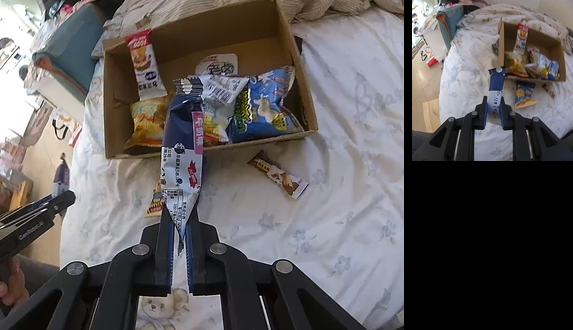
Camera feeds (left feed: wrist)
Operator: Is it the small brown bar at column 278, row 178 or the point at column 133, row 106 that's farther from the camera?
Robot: The point at column 133, row 106
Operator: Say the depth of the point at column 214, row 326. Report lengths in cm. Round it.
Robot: 21 cm
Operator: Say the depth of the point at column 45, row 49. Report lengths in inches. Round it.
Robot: 17 in
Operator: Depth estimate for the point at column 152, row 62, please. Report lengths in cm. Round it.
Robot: 28 cm
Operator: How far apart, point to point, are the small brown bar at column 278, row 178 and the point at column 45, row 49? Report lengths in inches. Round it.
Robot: 26 in
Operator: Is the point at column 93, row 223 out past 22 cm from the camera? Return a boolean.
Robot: True
